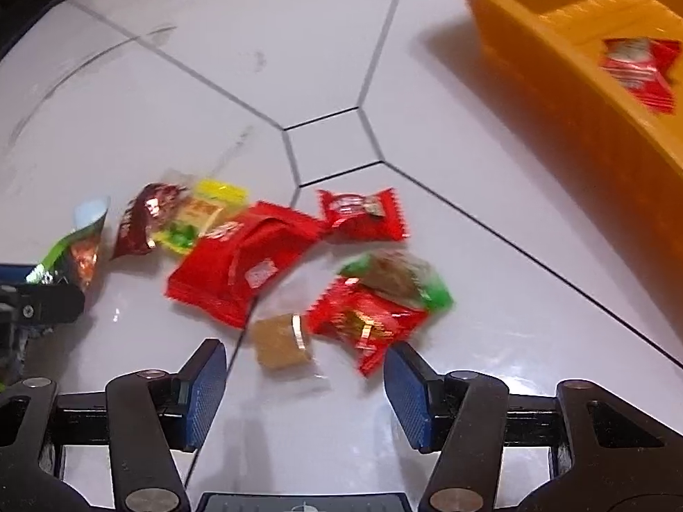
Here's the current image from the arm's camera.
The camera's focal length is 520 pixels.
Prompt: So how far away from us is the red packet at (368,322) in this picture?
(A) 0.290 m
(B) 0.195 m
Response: (B) 0.195 m

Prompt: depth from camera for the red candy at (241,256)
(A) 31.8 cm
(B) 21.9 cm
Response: (B) 21.9 cm

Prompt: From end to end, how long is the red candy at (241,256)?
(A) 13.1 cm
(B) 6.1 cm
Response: (B) 6.1 cm

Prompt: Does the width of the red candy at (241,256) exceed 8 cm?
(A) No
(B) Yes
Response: (A) No

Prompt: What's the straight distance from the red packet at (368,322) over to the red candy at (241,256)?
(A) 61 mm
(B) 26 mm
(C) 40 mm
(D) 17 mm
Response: (A) 61 mm

